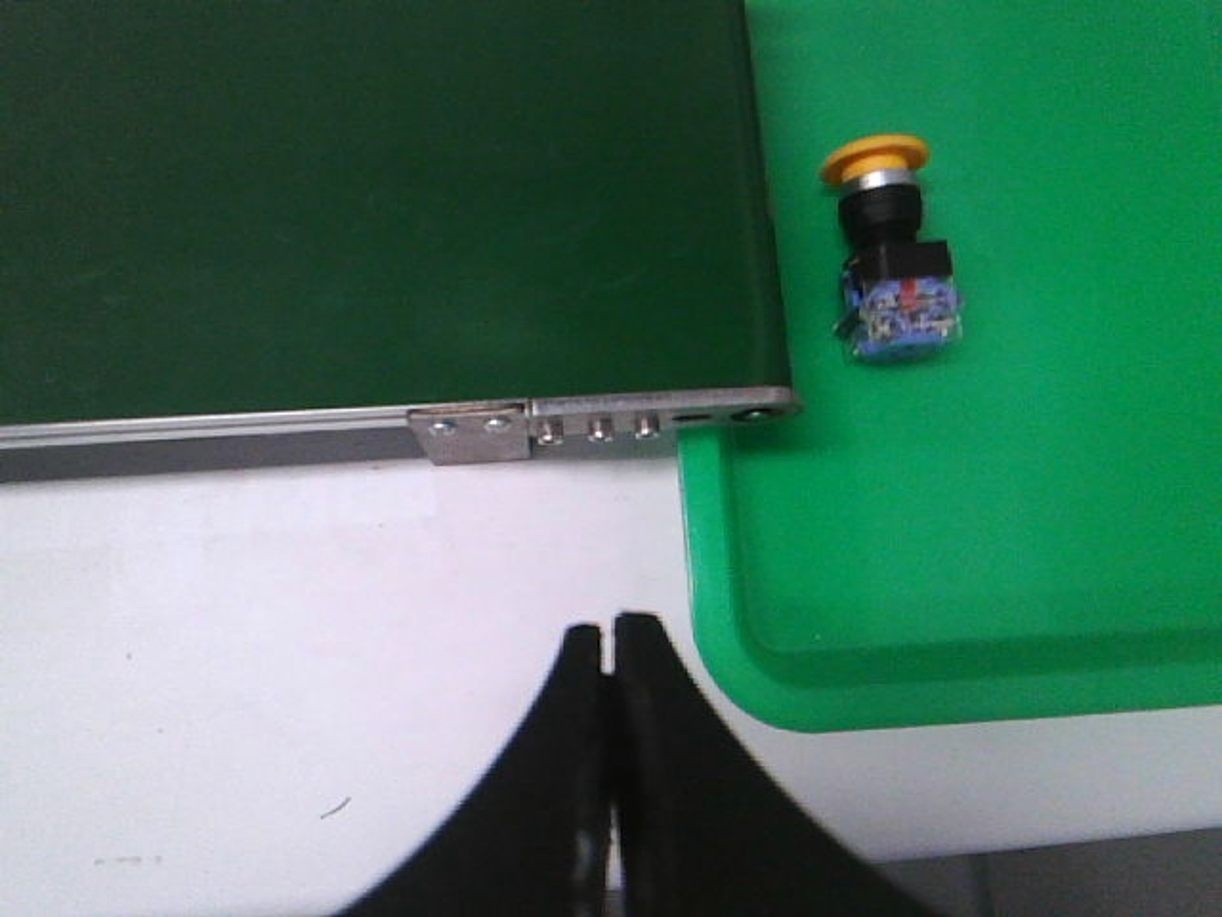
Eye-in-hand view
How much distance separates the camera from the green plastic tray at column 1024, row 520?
I'd say 13.2 inches.
